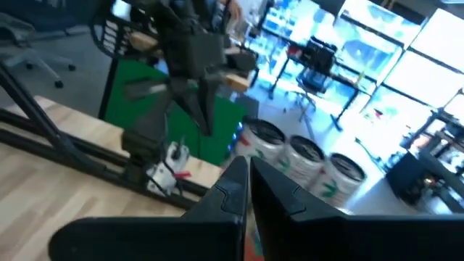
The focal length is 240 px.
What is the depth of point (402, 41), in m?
3.65
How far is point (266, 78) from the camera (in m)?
4.02
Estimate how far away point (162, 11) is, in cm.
25.0
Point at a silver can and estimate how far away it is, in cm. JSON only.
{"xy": [299, 163], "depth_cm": 29.2}
